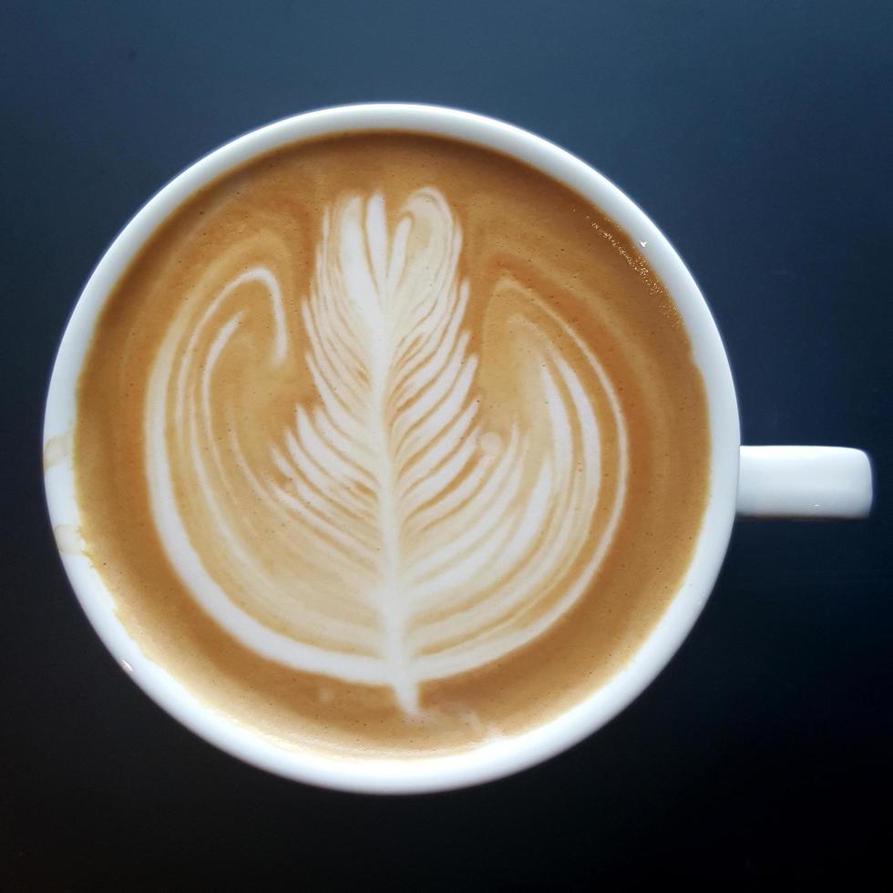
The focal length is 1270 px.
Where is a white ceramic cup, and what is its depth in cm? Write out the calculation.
Position in the image: (726, 499)
Endpoints: (44, 436), (867, 493)
Span in the image = √((867 − 44)² + (493 − 436)²) = 825 px
Real span ≈ 12.1 cm
Distance from the camera = focal length × real span / span in the image = 1270 × 12.1 / 825 = 18.6 cm
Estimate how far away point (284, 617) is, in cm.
18.8
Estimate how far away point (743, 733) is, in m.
0.232
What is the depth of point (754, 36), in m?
0.229
